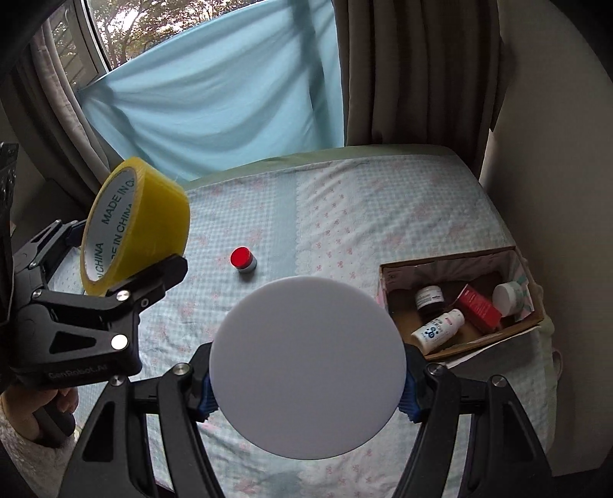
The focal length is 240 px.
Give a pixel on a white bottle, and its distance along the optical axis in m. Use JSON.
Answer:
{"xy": [437, 328], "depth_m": 0.332}

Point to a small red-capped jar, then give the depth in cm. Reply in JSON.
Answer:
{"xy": [243, 259], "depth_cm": 50.5}

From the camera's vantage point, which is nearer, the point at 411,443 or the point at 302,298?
the point at 302,298

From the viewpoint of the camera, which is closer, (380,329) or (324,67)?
(380,329)

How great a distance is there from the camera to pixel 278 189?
2.138 feet

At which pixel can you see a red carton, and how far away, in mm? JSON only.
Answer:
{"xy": [480, 307], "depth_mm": 334}

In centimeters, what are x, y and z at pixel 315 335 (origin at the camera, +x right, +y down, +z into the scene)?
(0.3, 2.5, 7.6)

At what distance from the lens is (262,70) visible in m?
0.65

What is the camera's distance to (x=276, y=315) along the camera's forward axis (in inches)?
3.09

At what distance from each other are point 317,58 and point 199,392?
960 mm

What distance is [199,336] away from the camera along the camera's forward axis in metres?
0.46

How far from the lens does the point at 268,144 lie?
91.4 centimetres

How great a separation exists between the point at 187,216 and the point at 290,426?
0.12m

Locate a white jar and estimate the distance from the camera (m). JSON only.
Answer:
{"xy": [507, 297], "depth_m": 0.312}

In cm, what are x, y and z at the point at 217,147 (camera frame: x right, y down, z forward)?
(-39.4, -49.7, 89.7)

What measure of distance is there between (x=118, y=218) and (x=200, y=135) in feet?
3.01

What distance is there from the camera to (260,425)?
64mm

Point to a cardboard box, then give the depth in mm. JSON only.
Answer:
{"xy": [482, 345], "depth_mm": 259}

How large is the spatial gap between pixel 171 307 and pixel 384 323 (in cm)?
57.6

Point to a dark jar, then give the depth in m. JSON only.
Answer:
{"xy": [429, 298], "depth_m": 0.363}

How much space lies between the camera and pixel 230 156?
94.3 centimetres

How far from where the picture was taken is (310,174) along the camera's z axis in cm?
65.5

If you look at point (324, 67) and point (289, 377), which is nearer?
point (289, 377)
